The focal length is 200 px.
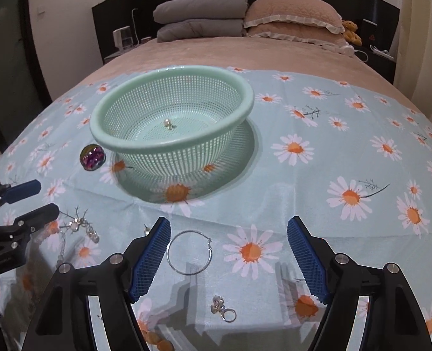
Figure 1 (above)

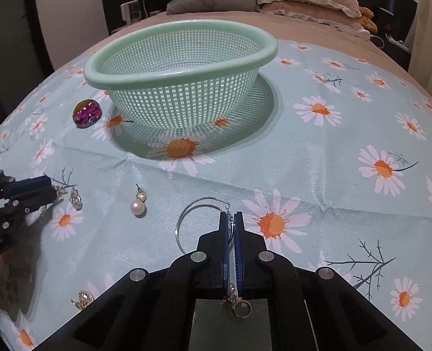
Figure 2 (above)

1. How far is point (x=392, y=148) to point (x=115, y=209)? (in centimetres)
29.2
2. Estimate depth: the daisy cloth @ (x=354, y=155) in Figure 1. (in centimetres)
23.0
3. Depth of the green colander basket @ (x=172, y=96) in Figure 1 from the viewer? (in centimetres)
31.4
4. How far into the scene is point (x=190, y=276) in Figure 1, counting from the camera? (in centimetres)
15.6
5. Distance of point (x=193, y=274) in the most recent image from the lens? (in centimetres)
7.0
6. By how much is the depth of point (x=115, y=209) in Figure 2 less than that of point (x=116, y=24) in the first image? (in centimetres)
121.2
